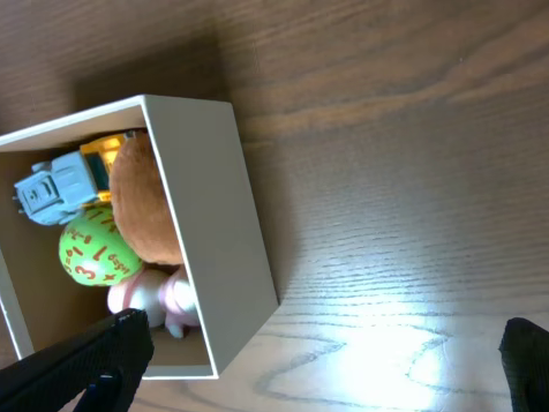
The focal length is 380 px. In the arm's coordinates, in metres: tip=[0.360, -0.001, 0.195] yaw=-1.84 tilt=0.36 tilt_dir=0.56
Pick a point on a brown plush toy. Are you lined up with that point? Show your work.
Brown plush toy: pixel (143, 217)
Going straight down, the gripper lands at: (396, 203)
Offset right in the picture ≈ -0.163 m
Offset up in the picture ≈ -0.003 m
Picture right, in the arm's axes = (cos(yaw), sin(yaw)) = (cos(-1.84), sin(-1.84)) = (-0.266, -0.964)
Picture up, in the arm's axes = (-sin(yaw), cos(yaw)) = (0.964, -0.266)
Move = offset right · picture right + offset up · picture up = -0.163 · (-0.266, -0.964) + (-0.003) · (0.964, -0.266) = (0.040, 0.158) m
Target = tip + move = (0.360, -0.001) + (0.040, 0.158) = (0.400, 0.157) m
Distance to move = √(0.040² + 0.158²) = 0.163 m
Lined up (within 0.02 m)? 0.163 ≥ 0.02, so no
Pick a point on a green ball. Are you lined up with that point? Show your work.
Green ball: pixel (99, 260)
Going straight down, the gripper lands at: (396, 203)
Offset right in the picture ≈ -0.226 m
Offset up in the picture ≈ -0.047 m
Picture right, in the arm's axes = (cos(yaw), sin(yaw)) = (cos(-1.84), sin(-1.84)) = (-0.266, -0.964)
Picture up, in the arm's axes = (-sin(yaw), cos(yaw)) = (0.964, -0.266)
Move = offset right · picture right + offset up · picture up = -0.226 · (-0.266, -0.964) + (-0.047) · (0.964, -0.266) = (0.015, 0.230) m
Target = tip + move = (0.360, -0.001) + (0.015, 0.230) = (0.375, 0.229) m
Distance to move = √(0.015² + 0.230²) = 0.230 m
Lined up (within 0.02 m)? 0.230 ≥ 0.02, so no
